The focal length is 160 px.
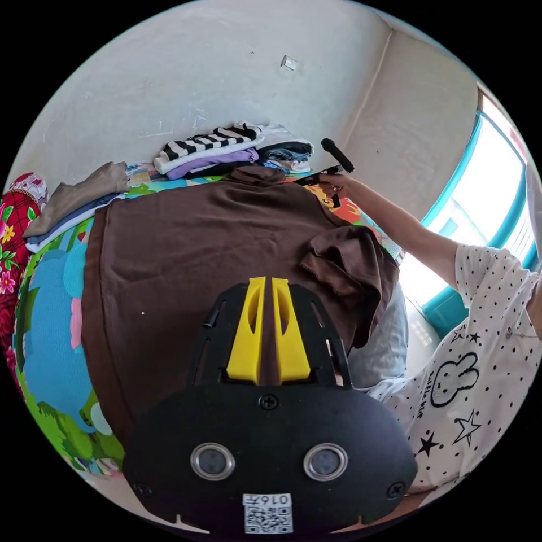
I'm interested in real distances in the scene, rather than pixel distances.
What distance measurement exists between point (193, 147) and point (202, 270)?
594mm

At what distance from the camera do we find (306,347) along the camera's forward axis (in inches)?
2.81

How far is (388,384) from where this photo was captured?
36.5 centimetres

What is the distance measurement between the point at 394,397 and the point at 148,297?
64.9 cm

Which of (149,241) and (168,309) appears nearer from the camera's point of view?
(168,309)

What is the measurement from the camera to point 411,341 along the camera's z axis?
1352 mm

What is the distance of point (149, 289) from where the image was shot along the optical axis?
0.738ft

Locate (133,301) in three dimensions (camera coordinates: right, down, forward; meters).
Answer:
(-0.237, 0.041, 0.203)

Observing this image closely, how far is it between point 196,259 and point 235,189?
318 millimetres

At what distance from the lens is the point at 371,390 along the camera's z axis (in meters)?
0.389

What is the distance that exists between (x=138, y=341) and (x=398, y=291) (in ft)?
2.615

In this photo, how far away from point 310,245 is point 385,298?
0.249 m

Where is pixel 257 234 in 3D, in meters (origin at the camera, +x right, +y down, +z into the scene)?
(-0.042, -0.101, 0.373)

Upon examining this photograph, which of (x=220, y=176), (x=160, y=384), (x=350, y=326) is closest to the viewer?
(x=160, y=384)

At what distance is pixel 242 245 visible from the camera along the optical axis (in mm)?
339

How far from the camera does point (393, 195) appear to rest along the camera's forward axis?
4.536ft

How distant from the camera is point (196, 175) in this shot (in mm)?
546

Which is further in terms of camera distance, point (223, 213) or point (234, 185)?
point (234, 185)

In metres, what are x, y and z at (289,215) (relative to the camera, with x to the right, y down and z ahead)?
(0.045, -0.187, 0.462)

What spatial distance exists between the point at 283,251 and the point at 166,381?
0.326m

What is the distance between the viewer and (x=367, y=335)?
277 mm

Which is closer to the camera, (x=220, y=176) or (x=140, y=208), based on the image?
(x=140, y=208)

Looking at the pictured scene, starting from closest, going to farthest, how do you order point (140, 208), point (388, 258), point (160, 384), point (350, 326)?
point (160, 384)
point (350, 326)
point (140, 208)
point (388, 258)
